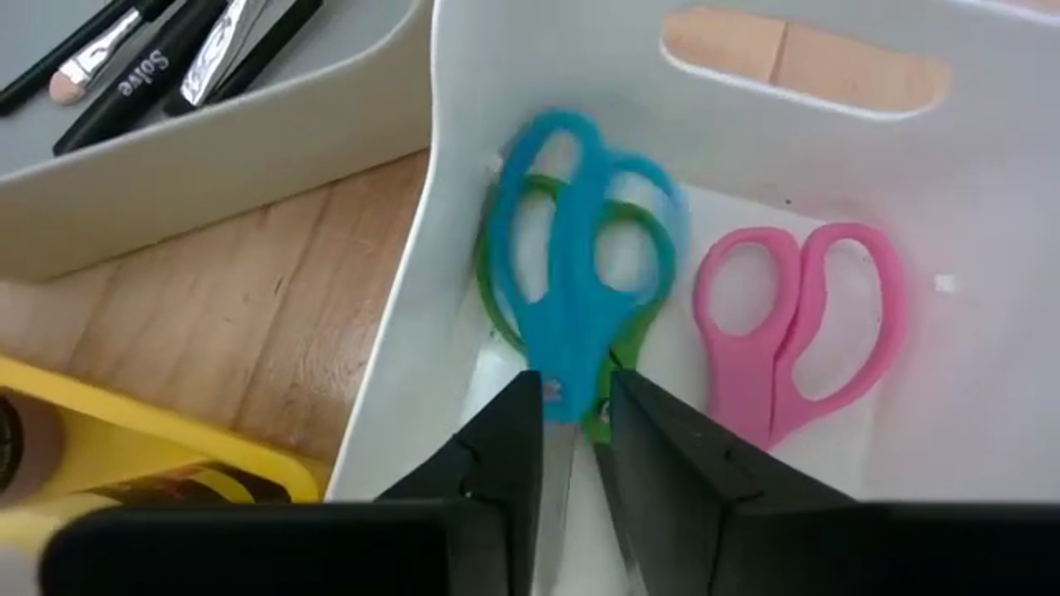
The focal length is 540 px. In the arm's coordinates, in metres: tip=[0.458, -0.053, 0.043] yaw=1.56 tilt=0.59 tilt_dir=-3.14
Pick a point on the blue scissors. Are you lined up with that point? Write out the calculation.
Blue scissors: pixel (568, 323)
Spot straight below the gripper: (573, 406)
Gap right in the image ≈ -0.001 m
Gap up in the image ≈ 0.022 m
Image right, in the arm's axes = (cos(yaw), sin(yaw)) = (cos(1.56), sin(1.56)) = (0.011, 1.000)
Image up, in the arm's axes = (-sin(yaw), cos(yaw)) = (-1.000, 0.011)
Move = gap right × image right + gap up × image up = -0.001 × (0.011, 1.000) + 0.022 × (-1.000, 0.011) = (-0.022, -0.001) m
Target = tip + move = (0.458, -0.053) + (-0.022, -0.001) = (0.436, -0.054) m
Distance to move = √((-0.022)² + (-0.001)²) = 0.022 m
Lined up (within 0.02 m)? 0.022 ≥ 0.02, so no
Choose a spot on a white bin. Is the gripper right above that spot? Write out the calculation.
White bin: pixel (785, 159)
Spot straight below the gripper: (573, 406)
Gap right in the image ≈ 0.055 m
Gap up in the image ≈ 0.062 m
Image right, in the arm's axes = (cos(yaw), sin(yaw)) = (cos(1.56), sin(1.56)) = (0.011, 1.000)
Image up, in the arm's axes = (-sin(yaw), cos(yaw)) = (-1.000, 0.011)
Move = gap right × image right + gap up × image up = 0.055 × (0.011, 1.000) + 0.062 × (-1.000, 0.011) = (-0.061, 0.056) m
Target = tip + move = (0.458, -0.053) + (-0.061, 0.056) = (0.397, 0.003) m
Distance to move = √((-0.061)² + 0.056²) = 0.083 m
Lined up (within 0.02 m)? 0.083 ≥ 0.02, so no
